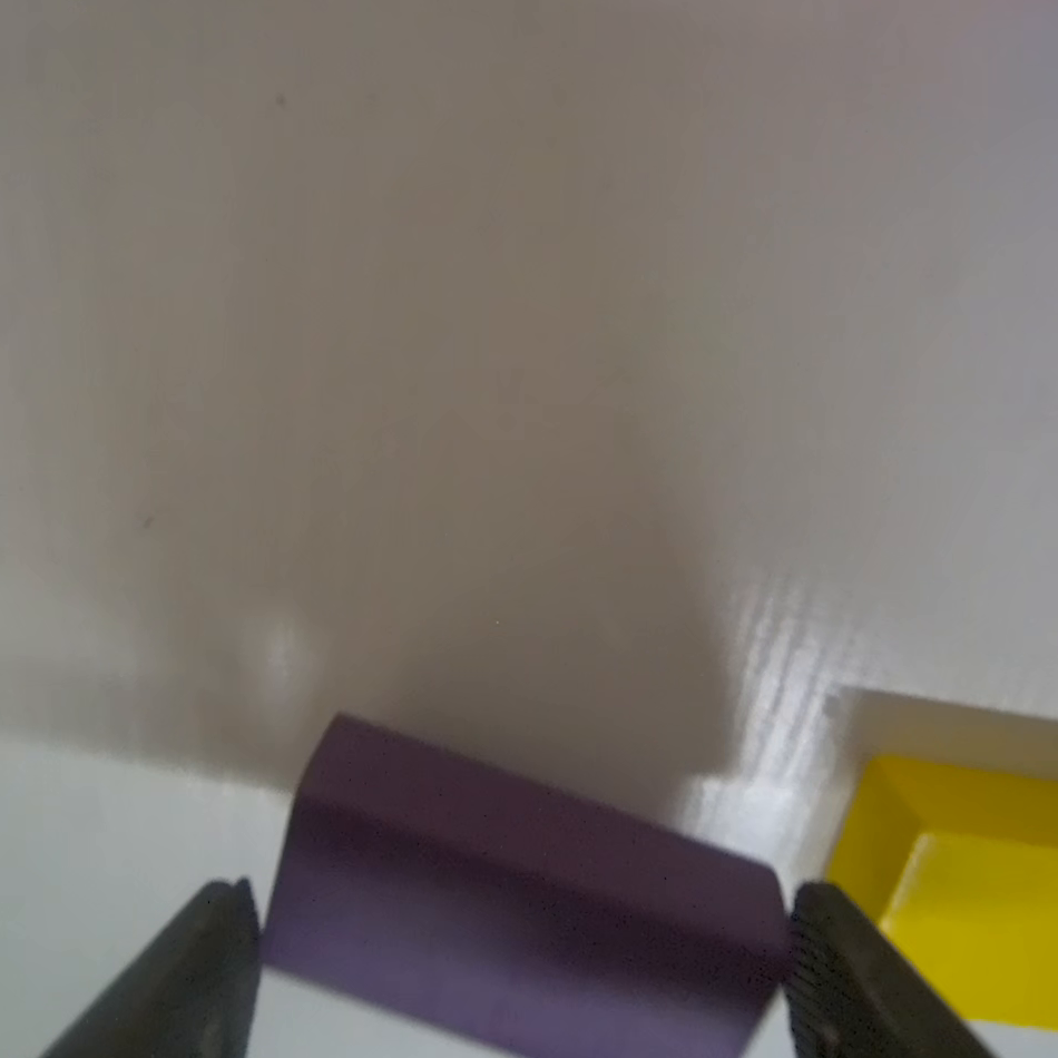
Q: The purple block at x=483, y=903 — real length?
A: Approximately 6 centimetres.
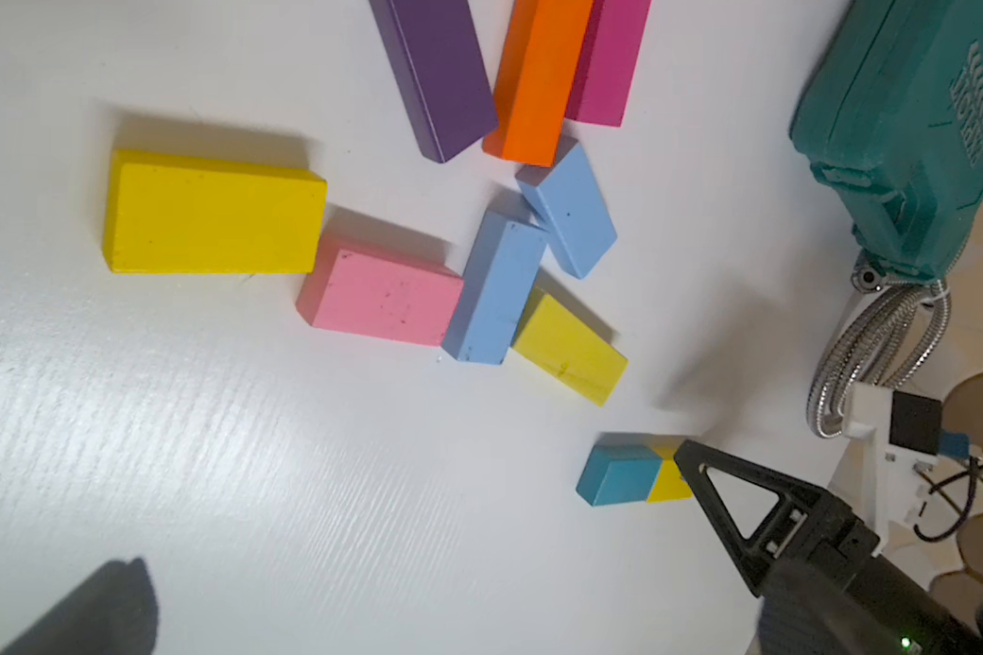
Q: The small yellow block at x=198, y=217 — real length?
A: Approximately 6 centimetres.
